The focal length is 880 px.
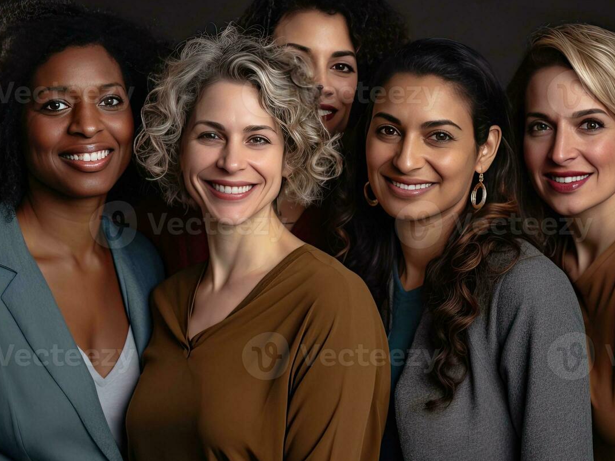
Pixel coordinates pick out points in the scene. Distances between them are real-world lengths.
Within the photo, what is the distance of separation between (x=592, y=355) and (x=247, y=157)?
4.39 feet

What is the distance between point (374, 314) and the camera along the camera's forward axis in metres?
2.67

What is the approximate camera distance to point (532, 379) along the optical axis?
2.65 m

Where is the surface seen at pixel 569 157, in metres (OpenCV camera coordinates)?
(0.89, -0.25, 2.98)

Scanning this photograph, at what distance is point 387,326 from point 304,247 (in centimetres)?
52

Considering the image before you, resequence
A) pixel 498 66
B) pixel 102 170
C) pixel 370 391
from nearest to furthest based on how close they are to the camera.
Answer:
1. pixel 370 391
2. pixel 102 170
3. pixel 498 66

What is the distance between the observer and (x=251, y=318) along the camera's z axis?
2.69 meters

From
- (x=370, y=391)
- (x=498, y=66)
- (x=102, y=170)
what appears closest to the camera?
(x=370, y=391)

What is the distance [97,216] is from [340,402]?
48.7 inches

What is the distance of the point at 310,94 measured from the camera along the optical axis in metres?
2.91

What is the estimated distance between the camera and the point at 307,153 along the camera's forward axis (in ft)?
9.65

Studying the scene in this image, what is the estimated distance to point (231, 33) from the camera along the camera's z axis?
2.94m

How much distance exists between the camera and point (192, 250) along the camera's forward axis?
3568 mm

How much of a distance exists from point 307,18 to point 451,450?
6.32 ft

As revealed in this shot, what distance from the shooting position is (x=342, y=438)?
97.3 inches

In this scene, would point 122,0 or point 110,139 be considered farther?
point 122,0

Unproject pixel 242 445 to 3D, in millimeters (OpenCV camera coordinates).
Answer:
(-192, 629, 2557)

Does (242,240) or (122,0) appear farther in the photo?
(122,0)

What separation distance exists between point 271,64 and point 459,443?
1.36m

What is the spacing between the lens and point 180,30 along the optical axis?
474 centimetres

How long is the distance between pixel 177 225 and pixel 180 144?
68 cm

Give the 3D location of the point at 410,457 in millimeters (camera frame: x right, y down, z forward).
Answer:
(337, 740, 2850)
